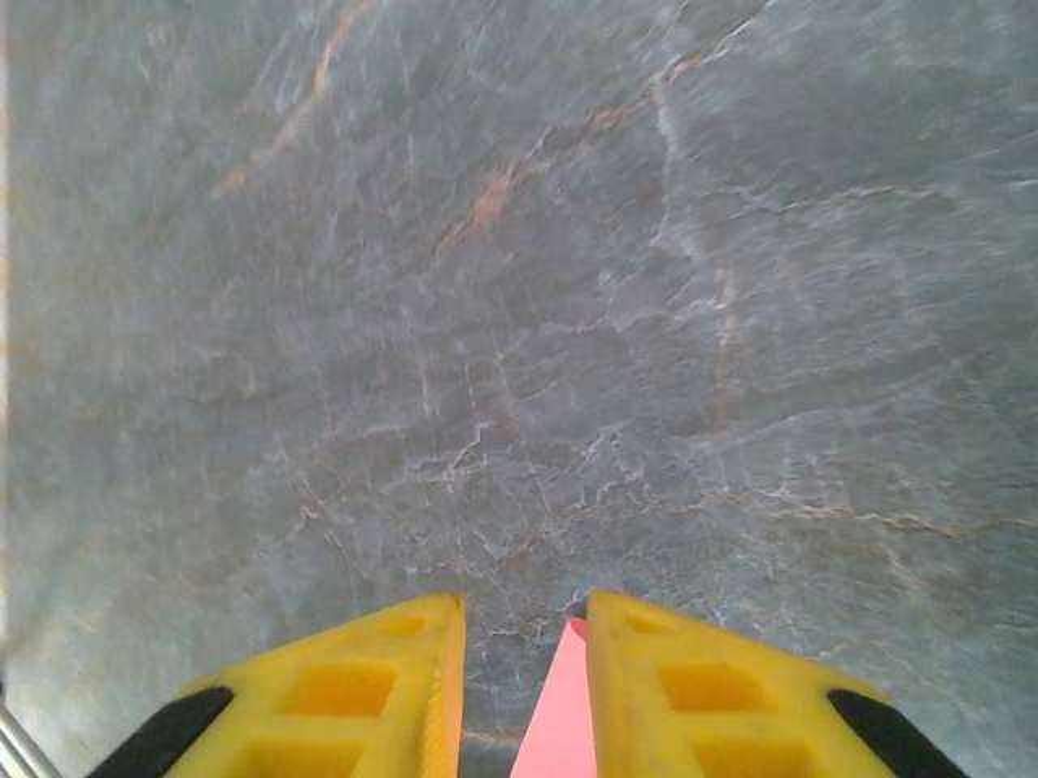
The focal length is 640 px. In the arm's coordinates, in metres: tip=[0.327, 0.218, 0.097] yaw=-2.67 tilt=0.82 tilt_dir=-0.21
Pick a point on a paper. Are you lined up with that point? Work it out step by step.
Paper: pixel (557, 749)
Spot straight below the gripper: (735, 533)
Offset right in the picture: about -0.051 m
Offset up in the picture: about -0.068 m
Picture right, in the arm's axes = (cos(yaw), sin(yaw)) = (cos(-2.67), sin(-2.67)) = (-0.891, -0.454)
Picture up, in the arm's axes = (-sin(yaw), cos(yaw)) = (0.454, -0.891)
Move = offset right * picture right + offset up * picture up = -0.051 * (-0.891, -0.454) + (-0.068) * (0.454, -0.891) = (0.015, 0.084) m
Goal = tip + move = (0.327, 0.218) + (0.015, 0.084) = (0.342, 0.302) m
Distance to move = sqrt(0.015^2 + 0.084^2) = 0.085 m
Lined up (within 0.02 m)? 0.085 >= 0.02, so no
